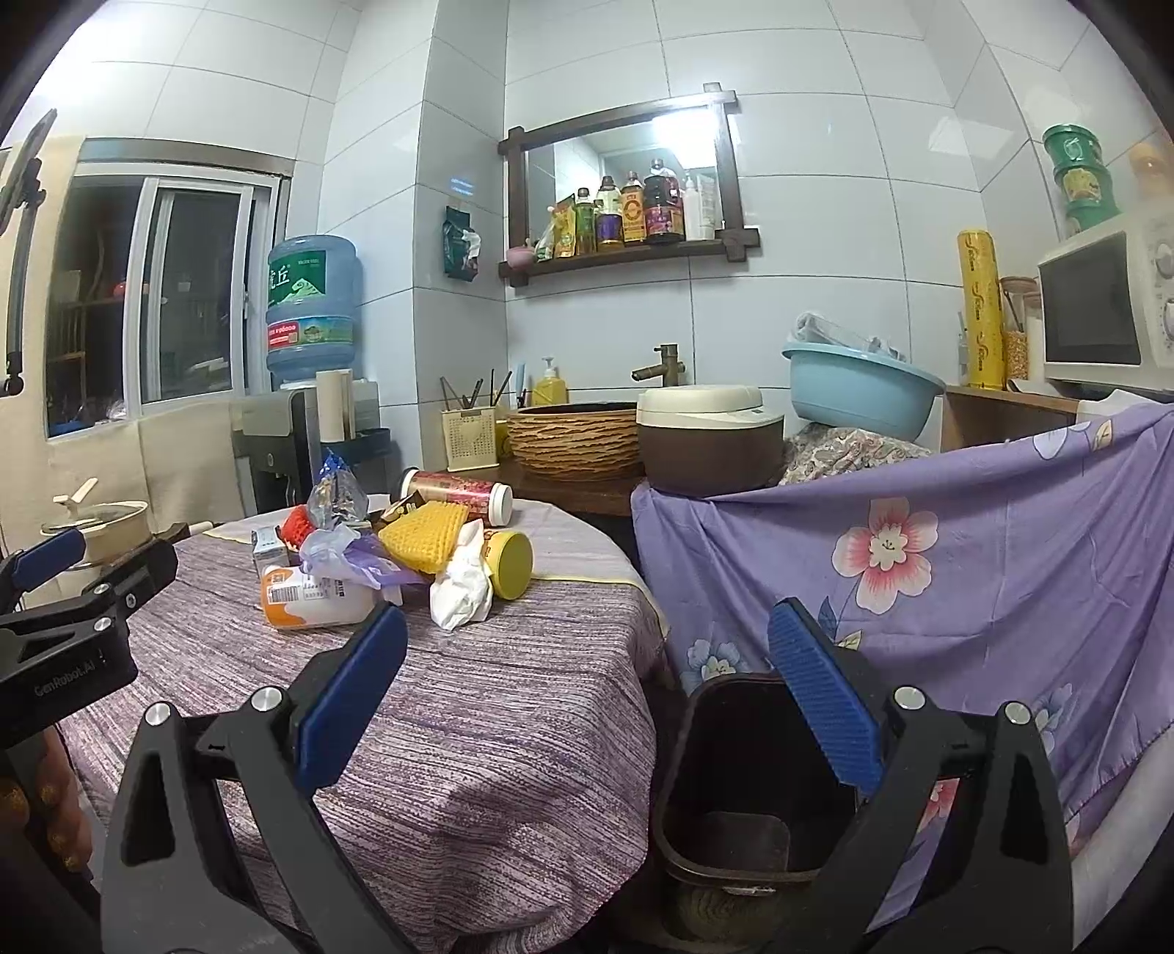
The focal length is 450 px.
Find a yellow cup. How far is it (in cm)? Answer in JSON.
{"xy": [512, 563], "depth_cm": 44.2}
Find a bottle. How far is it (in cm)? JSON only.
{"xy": [316, 599], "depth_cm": 34.9}
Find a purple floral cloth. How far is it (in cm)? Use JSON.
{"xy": [954, 573], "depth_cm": 40.5}
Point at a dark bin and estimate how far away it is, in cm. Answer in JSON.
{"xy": [742, 778], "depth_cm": 52.9}
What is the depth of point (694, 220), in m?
1.00
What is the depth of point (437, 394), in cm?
112.9
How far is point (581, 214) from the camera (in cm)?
111.4
